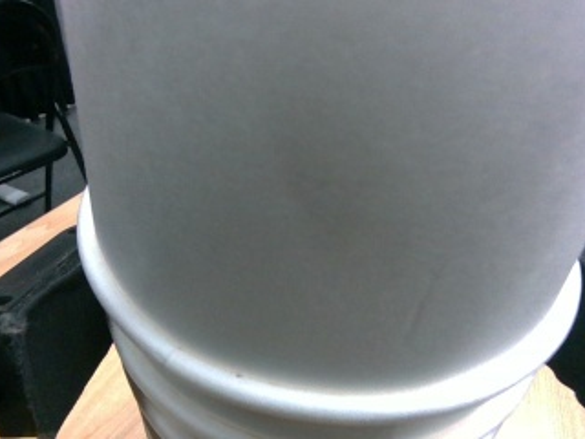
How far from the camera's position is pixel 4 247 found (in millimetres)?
436

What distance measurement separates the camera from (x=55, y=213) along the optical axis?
493 millimetres

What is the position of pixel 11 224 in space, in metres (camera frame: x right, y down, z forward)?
(-0.993, 0.016, 1.354)

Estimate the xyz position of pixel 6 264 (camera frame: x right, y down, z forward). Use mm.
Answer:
(-310, 49, 414)

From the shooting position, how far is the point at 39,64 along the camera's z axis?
3.483 ft

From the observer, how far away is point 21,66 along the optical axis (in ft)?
3.366

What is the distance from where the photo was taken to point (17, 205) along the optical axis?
1362 mm

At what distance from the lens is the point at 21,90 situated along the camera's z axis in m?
1.288

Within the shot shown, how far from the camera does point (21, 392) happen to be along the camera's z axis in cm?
6.0

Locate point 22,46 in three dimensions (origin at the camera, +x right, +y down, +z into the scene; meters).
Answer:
(-0.718, -0.460, 1.019)

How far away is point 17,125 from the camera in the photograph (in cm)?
112.1

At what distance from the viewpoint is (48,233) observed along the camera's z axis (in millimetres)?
461
